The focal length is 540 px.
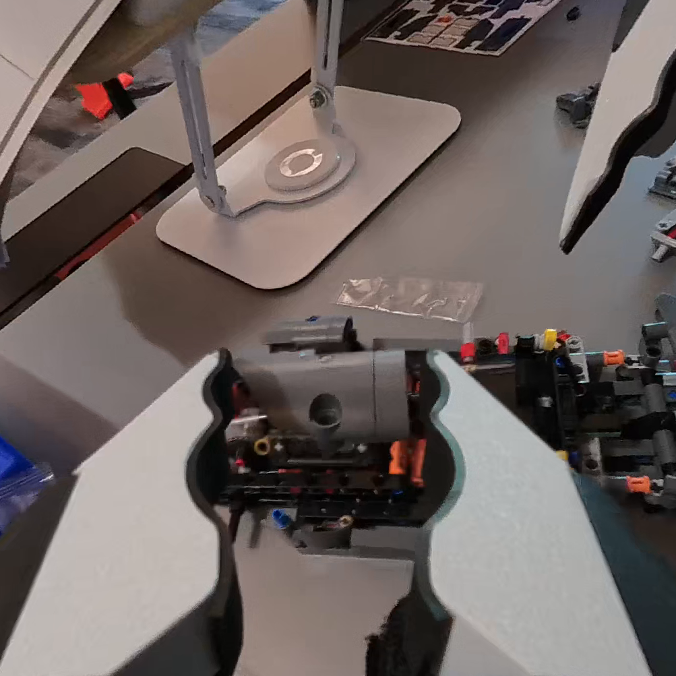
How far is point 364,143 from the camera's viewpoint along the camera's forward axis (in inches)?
18.35

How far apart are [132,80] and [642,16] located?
132.79 inches

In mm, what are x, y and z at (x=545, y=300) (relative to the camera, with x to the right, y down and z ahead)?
(118, -18, 318)

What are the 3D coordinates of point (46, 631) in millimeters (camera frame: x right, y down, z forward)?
(-36, 36, 62)

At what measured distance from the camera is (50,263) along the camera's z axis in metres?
0.474

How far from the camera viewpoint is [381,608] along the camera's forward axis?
224 millimetres

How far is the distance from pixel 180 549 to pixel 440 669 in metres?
0.040

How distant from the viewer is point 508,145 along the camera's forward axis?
42.2cm

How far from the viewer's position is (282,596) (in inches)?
9.37

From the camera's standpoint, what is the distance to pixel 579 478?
0.090 metres

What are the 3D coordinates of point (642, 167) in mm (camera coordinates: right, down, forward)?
(196, -105, 373)

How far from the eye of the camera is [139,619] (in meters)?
0.063

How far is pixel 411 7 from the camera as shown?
24.26 inches

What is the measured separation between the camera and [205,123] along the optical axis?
1.209 ft
